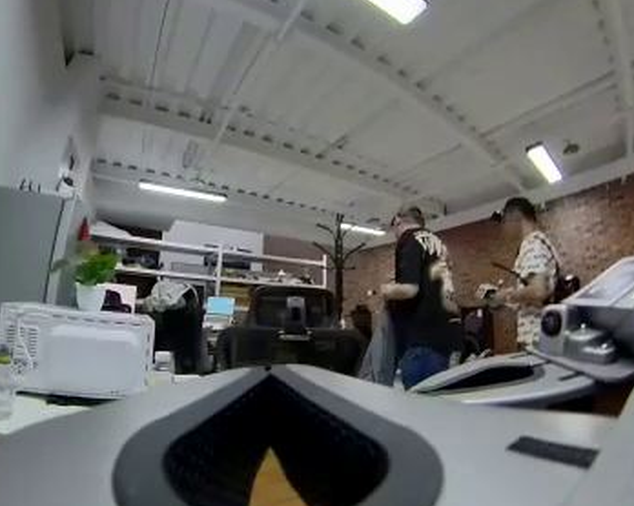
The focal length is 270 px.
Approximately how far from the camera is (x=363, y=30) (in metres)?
1.60

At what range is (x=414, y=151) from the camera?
322.0 centimetres

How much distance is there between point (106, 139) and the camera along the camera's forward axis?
8.157 feet

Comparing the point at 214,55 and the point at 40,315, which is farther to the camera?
the point at 214,55

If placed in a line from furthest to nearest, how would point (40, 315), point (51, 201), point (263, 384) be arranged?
point (51, 201) → point (40, 315) → point (263, 384)

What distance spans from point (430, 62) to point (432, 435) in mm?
2556

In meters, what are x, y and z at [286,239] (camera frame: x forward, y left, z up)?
(4.582, 0.493, 0.229)

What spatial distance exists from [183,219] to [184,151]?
1.11 meters

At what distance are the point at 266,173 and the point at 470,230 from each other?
11.443 ft

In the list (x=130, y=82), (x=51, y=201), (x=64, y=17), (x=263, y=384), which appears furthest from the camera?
(x=130, y=82)

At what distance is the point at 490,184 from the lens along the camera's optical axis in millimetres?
3978

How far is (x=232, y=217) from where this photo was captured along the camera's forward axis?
405.6cm

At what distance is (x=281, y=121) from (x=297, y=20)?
122.0 cm

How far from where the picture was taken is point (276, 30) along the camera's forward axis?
4.487 feet

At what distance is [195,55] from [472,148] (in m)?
2.88

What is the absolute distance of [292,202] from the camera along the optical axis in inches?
179.64

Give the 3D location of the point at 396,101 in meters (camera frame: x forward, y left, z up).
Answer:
(2.354, -0.778, 1.388)

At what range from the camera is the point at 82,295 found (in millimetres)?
658

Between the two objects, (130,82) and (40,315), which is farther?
(130,82)

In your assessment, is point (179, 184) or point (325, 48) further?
point (179, 184)

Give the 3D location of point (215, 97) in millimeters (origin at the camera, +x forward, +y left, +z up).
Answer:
(2148, 879, 1427)

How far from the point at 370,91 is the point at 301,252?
9.643 ft

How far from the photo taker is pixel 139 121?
2.06m
